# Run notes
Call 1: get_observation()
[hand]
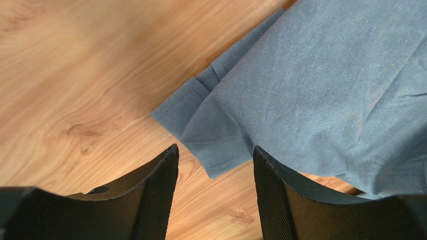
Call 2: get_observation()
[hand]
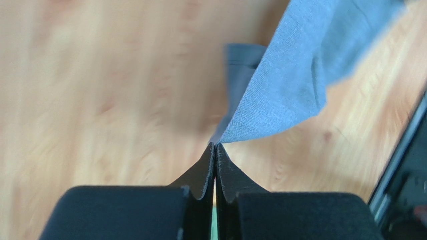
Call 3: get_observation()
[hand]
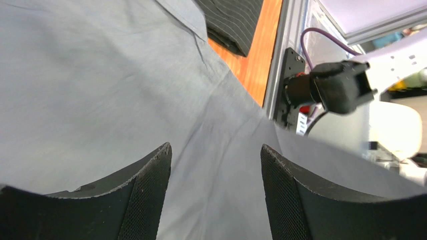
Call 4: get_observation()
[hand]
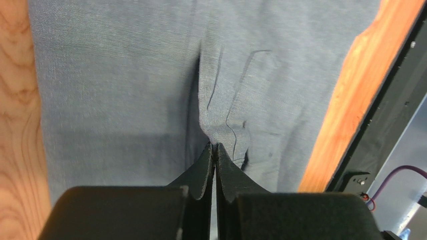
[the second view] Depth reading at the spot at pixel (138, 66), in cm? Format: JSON {"answer_cm": 30.8}
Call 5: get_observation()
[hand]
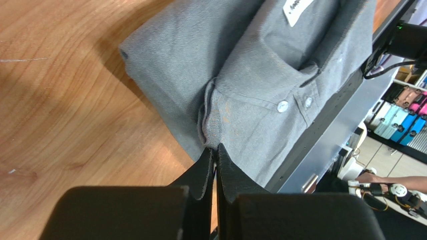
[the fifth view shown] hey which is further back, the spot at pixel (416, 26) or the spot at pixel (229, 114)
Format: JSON {"answer": "spot at pixel (416, 26)"}
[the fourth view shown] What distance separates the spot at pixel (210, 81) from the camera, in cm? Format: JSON {"answer_cm": 16.0}
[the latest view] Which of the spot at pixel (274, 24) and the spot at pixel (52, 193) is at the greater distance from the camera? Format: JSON {"answer": "spot at pixel (274, 24)"}
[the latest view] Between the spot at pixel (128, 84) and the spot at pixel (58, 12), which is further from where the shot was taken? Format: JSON {"answer": "spot at pixel (128, 84)"}
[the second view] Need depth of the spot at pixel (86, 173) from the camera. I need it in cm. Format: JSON {"answer_cm": 34.2}
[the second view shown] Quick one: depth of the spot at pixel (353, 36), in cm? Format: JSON {"answer_cm": 29.8}
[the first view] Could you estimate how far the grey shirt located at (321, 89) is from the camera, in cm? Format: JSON {"answer_cm": 15.7}
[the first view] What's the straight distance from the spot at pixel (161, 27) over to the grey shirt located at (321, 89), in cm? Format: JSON {"answer_cm": 11.8}
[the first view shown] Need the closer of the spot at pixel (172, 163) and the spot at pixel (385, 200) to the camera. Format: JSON {"answer": "spot at pixel (385, 200)"}
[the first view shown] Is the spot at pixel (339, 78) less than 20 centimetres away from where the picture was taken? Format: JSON {"answer": true}
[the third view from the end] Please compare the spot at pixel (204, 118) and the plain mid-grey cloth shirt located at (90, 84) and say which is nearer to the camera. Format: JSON {"answer": "plain mid-grey cloth shirt located at (90, 84)"}
